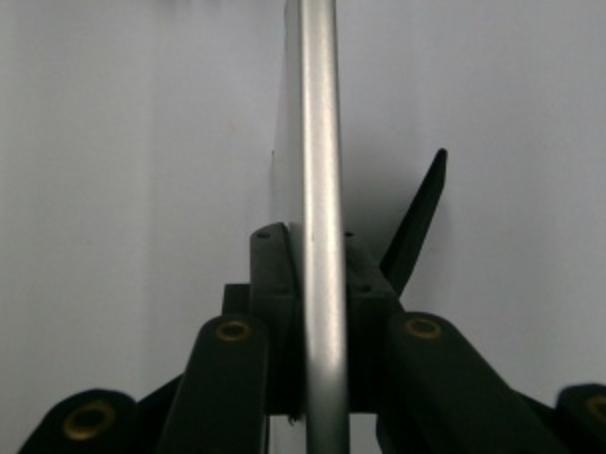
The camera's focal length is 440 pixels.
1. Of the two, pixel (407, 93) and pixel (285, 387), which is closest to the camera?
Looks like pixel (285, 387).
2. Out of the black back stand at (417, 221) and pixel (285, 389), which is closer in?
Pixel (285, 389) sits closer.
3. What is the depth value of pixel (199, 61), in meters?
0.232 metres from the camera.
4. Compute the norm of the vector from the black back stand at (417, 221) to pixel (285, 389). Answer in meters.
About 0.157 metres apart.
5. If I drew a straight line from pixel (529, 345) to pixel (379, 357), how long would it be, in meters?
0.176 metres
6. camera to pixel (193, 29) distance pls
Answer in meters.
It's 0.234 metres away.
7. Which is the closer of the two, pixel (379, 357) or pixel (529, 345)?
Pixel (379, 357) is closest.
